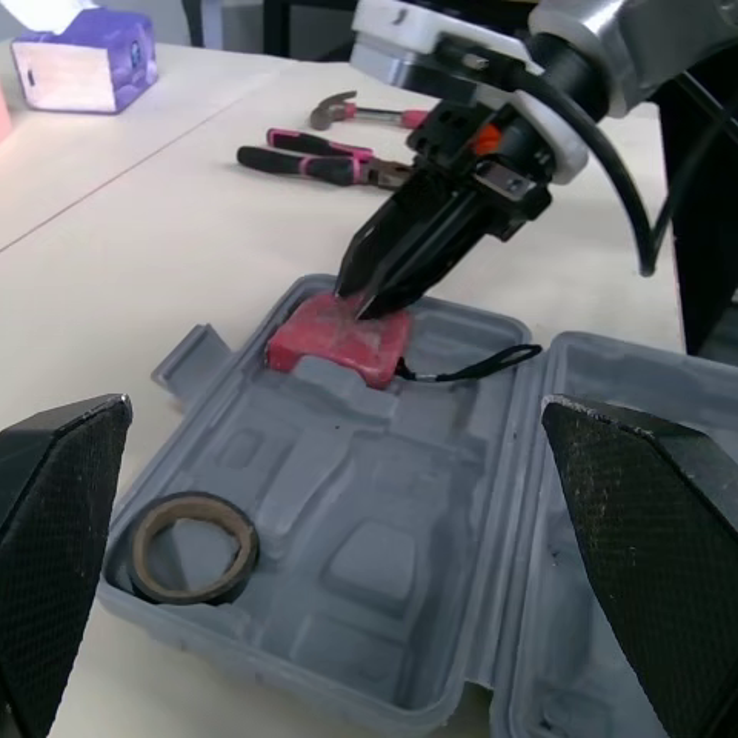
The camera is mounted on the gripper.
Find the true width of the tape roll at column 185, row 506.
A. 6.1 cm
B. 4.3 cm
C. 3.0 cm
B
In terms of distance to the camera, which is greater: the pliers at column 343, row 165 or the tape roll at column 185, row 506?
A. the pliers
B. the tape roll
A
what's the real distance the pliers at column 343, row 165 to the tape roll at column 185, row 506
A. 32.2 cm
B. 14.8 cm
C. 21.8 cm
A
